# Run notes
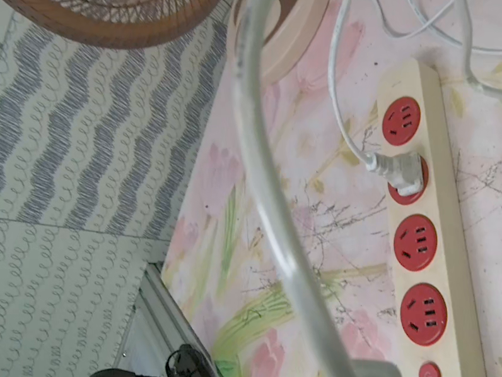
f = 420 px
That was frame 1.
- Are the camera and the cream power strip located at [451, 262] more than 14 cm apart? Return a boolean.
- true
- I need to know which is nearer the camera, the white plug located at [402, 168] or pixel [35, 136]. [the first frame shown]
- the white plug located at [402, 168]
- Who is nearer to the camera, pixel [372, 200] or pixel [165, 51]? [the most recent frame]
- pixel [372, 200]
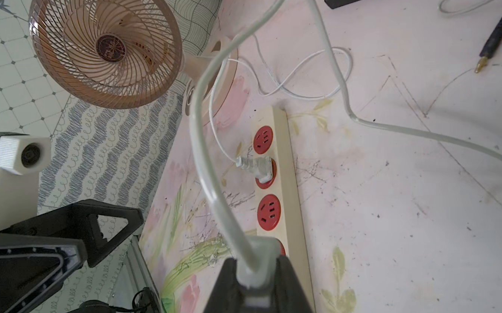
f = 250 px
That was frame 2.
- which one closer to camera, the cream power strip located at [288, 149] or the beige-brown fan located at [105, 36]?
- the cream power strip
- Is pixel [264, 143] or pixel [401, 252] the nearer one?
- pixel [401, 252]
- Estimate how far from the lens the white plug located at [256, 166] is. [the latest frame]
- 28.9 cm
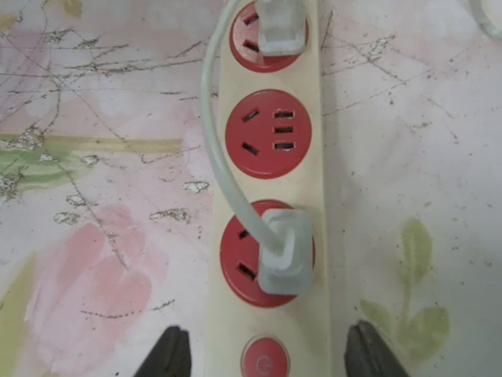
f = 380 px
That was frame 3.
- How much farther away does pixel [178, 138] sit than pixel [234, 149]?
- 4.0 cm
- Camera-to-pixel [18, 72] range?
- 23.3 cm
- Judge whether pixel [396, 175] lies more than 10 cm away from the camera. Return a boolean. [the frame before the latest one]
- true
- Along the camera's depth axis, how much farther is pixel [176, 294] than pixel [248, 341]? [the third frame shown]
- 3.9 cm
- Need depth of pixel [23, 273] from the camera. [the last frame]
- 20.7 cm
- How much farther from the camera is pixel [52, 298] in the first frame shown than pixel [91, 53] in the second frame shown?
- 31.1 cm
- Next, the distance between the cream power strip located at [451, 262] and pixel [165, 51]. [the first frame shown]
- 56.2 cm
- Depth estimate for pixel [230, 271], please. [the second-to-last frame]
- 8.8 cm
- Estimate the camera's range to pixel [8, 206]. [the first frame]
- 67.2 cm
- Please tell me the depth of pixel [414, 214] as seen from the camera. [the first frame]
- 28.6 cm
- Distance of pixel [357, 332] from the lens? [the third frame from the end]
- 35.0 cm
